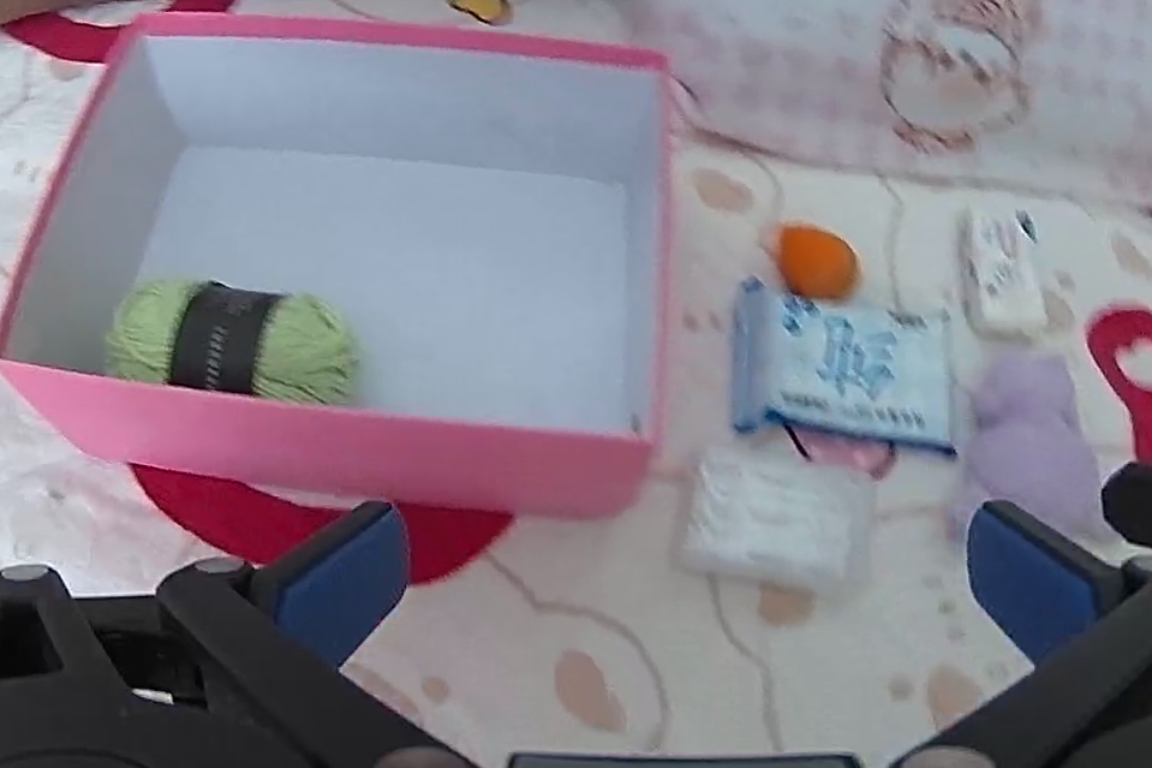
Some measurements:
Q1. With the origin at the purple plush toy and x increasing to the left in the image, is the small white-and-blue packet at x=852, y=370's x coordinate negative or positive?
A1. positive

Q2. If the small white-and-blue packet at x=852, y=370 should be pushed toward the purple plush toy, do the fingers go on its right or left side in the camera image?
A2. left

